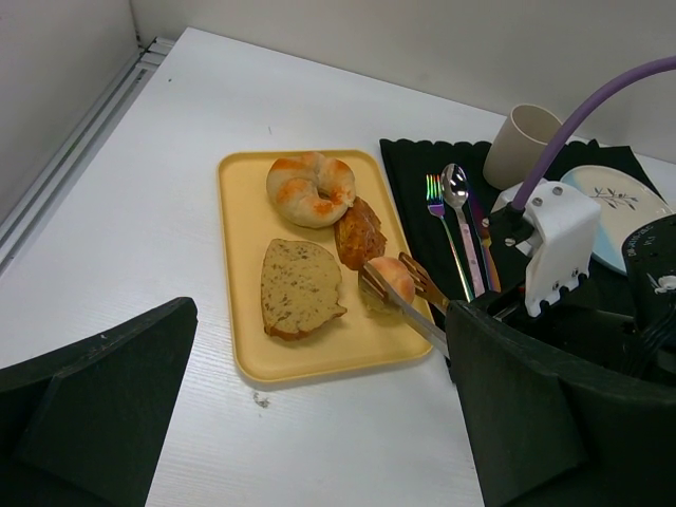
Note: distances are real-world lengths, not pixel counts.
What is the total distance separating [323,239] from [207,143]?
0.698 feet

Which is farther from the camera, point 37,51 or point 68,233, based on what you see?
point 37,51

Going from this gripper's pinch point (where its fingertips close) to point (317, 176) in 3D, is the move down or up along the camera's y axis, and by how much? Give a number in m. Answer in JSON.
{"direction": "up", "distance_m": 0.118}

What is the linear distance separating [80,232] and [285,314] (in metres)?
0.249

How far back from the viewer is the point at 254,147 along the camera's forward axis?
0.565 m

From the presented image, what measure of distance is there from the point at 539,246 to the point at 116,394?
224 millimetres

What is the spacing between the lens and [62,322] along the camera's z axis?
0.400 m

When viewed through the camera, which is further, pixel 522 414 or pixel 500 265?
pixel 500 265

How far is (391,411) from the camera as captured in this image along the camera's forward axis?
412mm

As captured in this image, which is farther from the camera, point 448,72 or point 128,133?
point 448,72

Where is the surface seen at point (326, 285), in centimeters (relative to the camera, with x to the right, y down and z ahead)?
(-0.7, 2.7, 44.4)

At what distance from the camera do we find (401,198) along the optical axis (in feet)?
1.804

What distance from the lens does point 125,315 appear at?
1.361 feet

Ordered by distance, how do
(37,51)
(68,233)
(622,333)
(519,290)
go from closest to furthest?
(622,333), (519,290), (68,233), (37,51)

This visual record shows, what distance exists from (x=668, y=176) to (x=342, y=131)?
574mm

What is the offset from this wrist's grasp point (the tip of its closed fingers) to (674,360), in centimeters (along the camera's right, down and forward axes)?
(16.6, 3.0, 4.3)

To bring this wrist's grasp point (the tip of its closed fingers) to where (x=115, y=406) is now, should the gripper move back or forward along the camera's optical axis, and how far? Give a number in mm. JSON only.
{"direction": "back", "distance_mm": 51}

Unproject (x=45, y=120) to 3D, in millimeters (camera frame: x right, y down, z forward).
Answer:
(-368, -178, 521)

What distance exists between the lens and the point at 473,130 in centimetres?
66.9

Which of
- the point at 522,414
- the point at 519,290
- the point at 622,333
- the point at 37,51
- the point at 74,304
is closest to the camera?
the point at 522,414

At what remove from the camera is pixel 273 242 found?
459mm

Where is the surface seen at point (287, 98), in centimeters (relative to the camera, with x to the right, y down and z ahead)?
(-7.0, -24.6, 62.9)

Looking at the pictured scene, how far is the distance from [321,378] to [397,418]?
0.085m

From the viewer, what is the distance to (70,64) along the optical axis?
0.543 m

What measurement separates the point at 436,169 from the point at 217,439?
44.5cm

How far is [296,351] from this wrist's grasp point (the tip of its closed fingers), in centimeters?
28.8

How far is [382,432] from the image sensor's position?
1.311 ft
